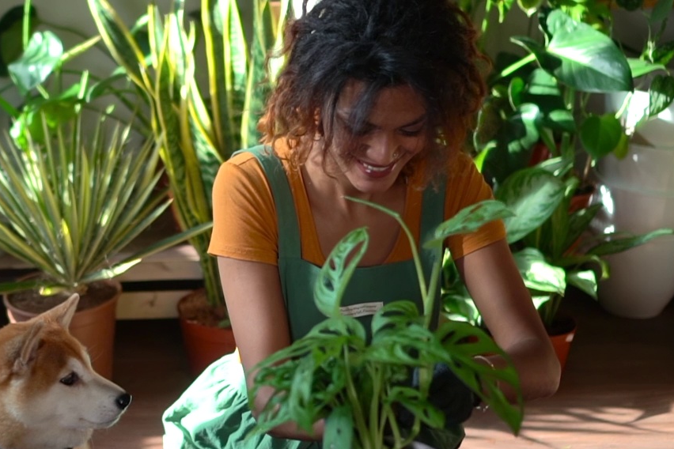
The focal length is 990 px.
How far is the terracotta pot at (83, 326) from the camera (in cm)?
257.3
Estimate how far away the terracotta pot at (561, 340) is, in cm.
270.1
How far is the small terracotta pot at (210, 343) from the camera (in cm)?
267.8
